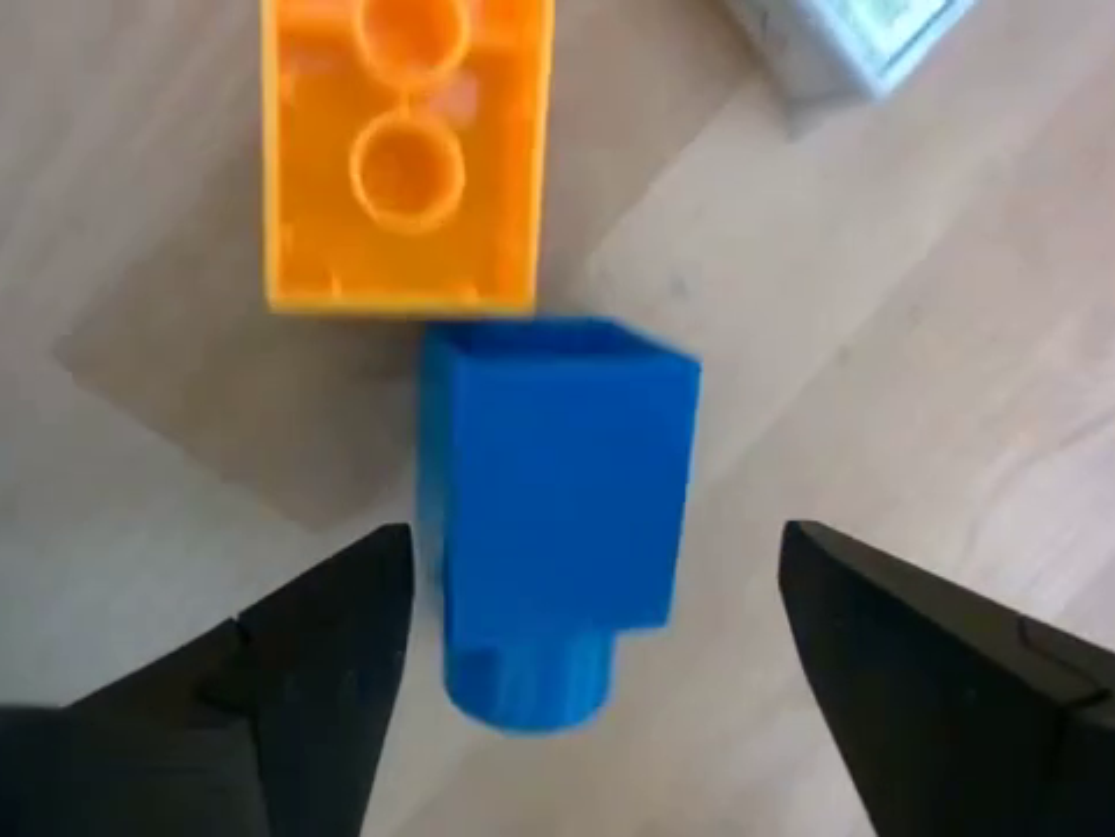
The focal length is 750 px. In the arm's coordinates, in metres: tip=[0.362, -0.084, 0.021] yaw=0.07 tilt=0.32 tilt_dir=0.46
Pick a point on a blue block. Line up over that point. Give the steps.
Blue block: pixel (554, 503)
Spot straight below the gripper: (593, 551)
Error right in the image ~ -0.011 m
Error up in the image ~ 0.013 m
Image right, in the arm's axes = (cos(yaw), sin(yaw)) = (cos(0.07), sin(0.07)) = (0.998, 0.070)
Image up, in the arm's axes = (-sin(yaw), cos(yaw)) = (-0.070, 0.998)
Move = error right * image right + error up * image up = -0.011 * (0.998, 0.070) + 0.013 * (-0.070, 0.998) = (-0.012, 0.012) m
New position = tip + move = (0.362, -0.084) + (-0.012, 0.012) = (0.350, -0.072) m
Distance to move = sqrt((-0.012)**2 + 0.012**2) = 0.017 m
Lined up already (within 0.02 m)? 0.017 < 0.02, so yes
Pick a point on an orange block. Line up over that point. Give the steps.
Orange block: pixel (403, 152)
Spot straight below the gripper: (593, 551)
Error right in the image ~ -0.027 m
Error up in the image ~ 0.053 m
Image right, in the arm's axes = (cos(yaw), sin(yaw)) = (cos(0.07), sin(0.07)) = (0.998, 0.070)
Image up, in the arm's axes = (-sin(yaw), cos(yaw)) = (-0.070, 0.998)
Move = error right * image right + error up * image up = -0.027 * (0.998, 0.070) + 0.053 * (-0.070, 0.998) = (-0.031, 0.051) m
New position = tip + move = (0.362, -0.084) + (-0.031, 0.051) = (0.331, -0.033) m
Distance to move = sqrt((-0.031)**2 + 0.051**2) = 0.060 m
Lined up already (within 0.02 m)? 0.060 >= 0.02, so no
